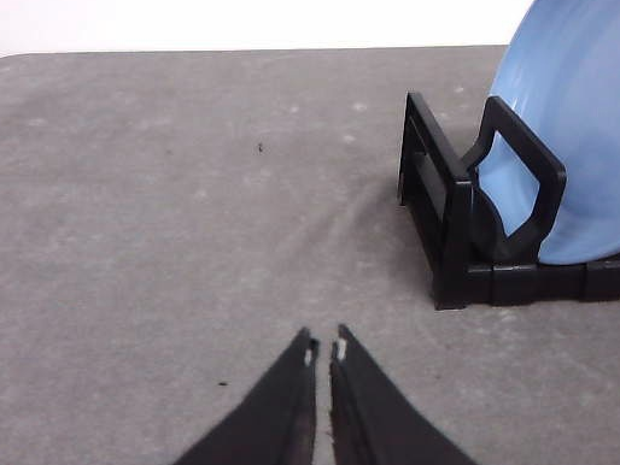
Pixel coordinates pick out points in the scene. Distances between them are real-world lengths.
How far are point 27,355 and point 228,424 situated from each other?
9.02 inches

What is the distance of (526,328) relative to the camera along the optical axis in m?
0.283

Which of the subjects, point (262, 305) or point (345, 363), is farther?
point (262, 305)

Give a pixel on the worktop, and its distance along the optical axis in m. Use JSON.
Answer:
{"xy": [141, 237], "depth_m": 0.357}

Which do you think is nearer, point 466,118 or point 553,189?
point 553,189

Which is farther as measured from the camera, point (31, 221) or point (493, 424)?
point (31, 221)

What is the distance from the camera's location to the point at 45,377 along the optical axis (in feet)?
0.867

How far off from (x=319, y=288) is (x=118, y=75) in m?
0.441

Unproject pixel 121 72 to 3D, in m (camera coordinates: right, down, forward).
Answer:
(-0.218, -0.185, 0.636)

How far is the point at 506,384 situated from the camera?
25.4 centimetres

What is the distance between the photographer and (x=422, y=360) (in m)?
0.267

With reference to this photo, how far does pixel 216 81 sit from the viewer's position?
1.979ft

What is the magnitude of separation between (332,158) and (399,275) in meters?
0.155

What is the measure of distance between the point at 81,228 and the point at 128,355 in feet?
0.421

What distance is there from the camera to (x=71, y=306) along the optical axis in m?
0.304

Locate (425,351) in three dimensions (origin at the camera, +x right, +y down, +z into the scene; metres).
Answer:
(0.057, 0.059, 0.272)

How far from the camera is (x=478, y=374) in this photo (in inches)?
10.21

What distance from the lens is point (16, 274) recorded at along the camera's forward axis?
0.328 meters
